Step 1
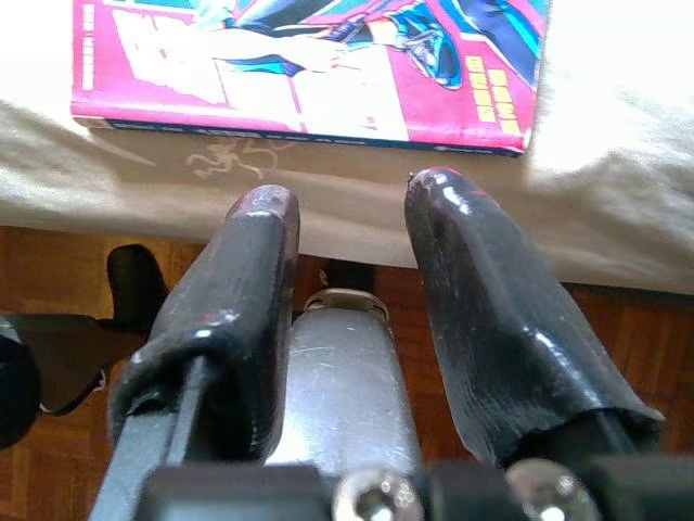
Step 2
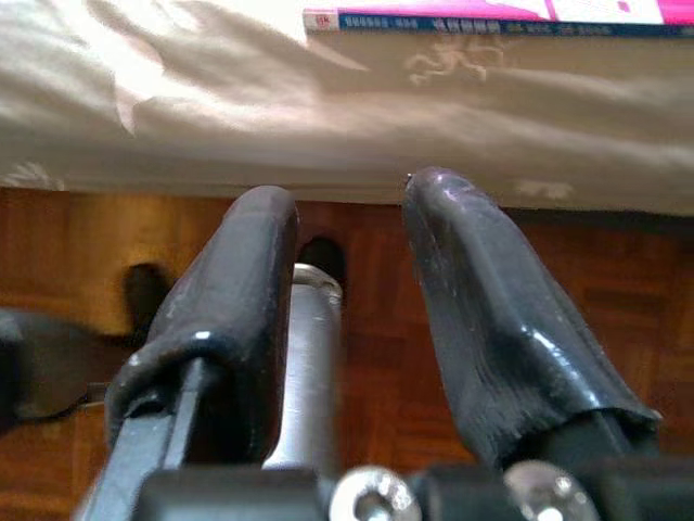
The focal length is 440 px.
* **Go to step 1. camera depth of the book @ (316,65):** 193 mm
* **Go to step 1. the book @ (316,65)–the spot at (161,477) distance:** 181 mm
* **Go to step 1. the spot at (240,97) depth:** 198 mm
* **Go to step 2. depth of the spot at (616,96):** 206 mm
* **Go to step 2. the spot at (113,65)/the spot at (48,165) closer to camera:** The spot at (113,65)
